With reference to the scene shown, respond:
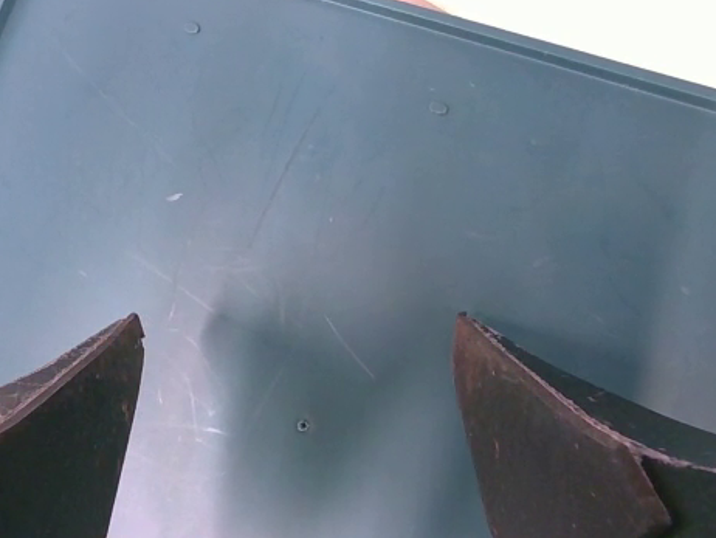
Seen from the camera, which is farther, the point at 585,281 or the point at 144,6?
the point at 144,6

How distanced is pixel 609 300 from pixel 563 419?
0.217ft

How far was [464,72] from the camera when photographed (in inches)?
6.34

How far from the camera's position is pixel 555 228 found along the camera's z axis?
0.152 m

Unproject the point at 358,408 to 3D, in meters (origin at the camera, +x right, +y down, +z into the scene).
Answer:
(0.000, 0.036, 0.158)

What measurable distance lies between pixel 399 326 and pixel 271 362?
0.036 meters

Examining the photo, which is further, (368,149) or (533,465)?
(368,149)

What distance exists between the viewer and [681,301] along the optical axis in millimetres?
146

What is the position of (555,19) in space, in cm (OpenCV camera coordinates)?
(8.0, -10.2, 25.1)

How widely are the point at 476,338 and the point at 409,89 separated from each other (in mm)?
70

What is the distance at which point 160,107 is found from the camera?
0.581 feet

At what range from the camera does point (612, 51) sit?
9.67 inches

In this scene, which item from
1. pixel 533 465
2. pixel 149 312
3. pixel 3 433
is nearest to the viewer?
pixel 3 433

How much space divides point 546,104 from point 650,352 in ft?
0.212

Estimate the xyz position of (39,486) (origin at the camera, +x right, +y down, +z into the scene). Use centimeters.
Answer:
(-4.8, 3.3, 8.8)

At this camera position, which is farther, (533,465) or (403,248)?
(403,248)

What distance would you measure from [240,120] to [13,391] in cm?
10.2

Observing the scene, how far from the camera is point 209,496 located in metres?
0.163

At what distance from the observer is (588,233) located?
0.151 m

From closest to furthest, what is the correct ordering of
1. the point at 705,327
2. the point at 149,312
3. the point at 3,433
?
1. the point at 3,433
2. the point at 705,327
3. the point at 149,312

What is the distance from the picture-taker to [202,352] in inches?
6.58

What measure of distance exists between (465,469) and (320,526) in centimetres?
4.0

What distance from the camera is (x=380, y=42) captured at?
0.547 ft
